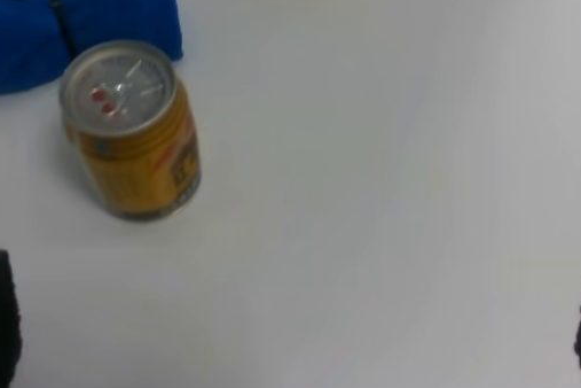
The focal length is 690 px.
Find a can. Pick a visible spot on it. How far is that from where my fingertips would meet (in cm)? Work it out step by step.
Where the fingertips would meet: pixel (310, 308), depth ≈ 12.0 cm
Can: pixel (132, 131), depth ≈ 34.4 cm
Ahead = object depth - fingertip depth = 34.4 - 12.0 = 22.4 cm
Right of the fingertips ≈ -8.0 cm
Down from the fingertips ≈ -3.0 cm
Straight-line distance = √(ahead² + right² + down²) = √(22.4² + (-8.0)² + (-3.0)²) = 24.0 cm
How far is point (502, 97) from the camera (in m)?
0.462
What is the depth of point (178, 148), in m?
0.371
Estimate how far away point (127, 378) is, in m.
0.360
